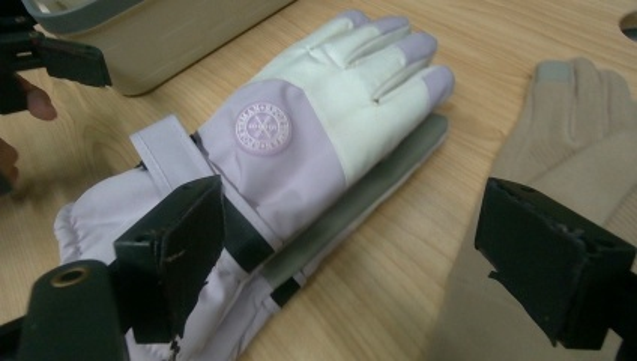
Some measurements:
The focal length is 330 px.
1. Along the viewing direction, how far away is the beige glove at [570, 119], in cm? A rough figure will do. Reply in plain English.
Relative to the camera, the beige glove at [570, 119] sits at a depth of 22 cm.
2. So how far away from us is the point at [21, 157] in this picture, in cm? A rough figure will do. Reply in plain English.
The estimated depth of the point at [21, 157] from the camera is 29 cm.
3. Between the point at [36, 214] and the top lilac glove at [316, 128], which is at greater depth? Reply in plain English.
In terms of distance to the camera, between the point at [36, 214] and the top lilac glove at [316, 128] the larger belongs to the point at [36, 214].
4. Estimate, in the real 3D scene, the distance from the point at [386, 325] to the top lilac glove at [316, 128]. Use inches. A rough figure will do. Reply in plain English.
The straight-line distance between the point at [386, 325] and the top lilac glove at [316, 128] is 4 in.
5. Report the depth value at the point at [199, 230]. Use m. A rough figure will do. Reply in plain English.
From the viewpoint of this photo, the point at [199, 230] is 0.08 m away.
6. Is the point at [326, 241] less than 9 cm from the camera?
No.
